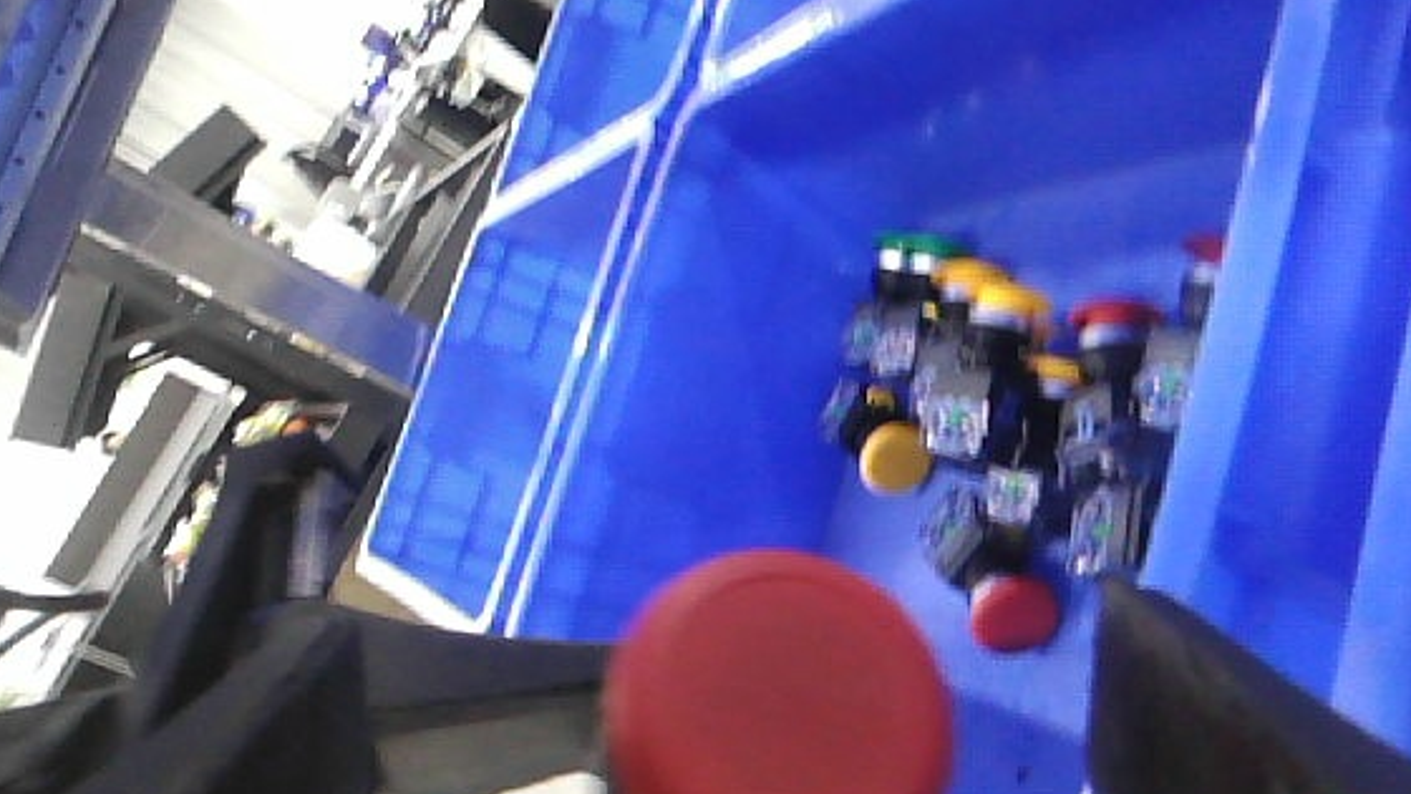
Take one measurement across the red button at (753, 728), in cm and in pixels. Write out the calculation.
Real size ≈ 3.8 cm
Edges: (605, 728), (951, 728)
Apparent size = 951 - 605 = 346 px
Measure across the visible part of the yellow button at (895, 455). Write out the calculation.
Real size ≈ 3.6 cm
Edges: (895, 422), (895, 492)
Apparent size = 492 - 422 = 70 px
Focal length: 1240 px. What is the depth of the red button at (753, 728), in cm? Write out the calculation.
Depth = focal length * real size / apparent size = 1240 * 3.8 / 346 = 13.6 cm
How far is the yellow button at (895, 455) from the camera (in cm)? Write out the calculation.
Depth = focal length * real size / apparent size = 1240 * 3.6 / 70 = 63.8 cm
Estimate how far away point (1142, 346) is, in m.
0.49
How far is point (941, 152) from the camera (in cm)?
61.5
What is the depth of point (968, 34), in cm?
50.2
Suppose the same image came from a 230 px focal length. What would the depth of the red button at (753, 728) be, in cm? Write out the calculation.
Depth = focal length * real size / apparent size = 230 * 3.8 / 346 = 2.5 cm
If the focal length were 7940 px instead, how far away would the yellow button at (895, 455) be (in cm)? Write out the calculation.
Depth = focal length * real size / apparent size = 7940 * 3.6 / 70 = 408.3 cm
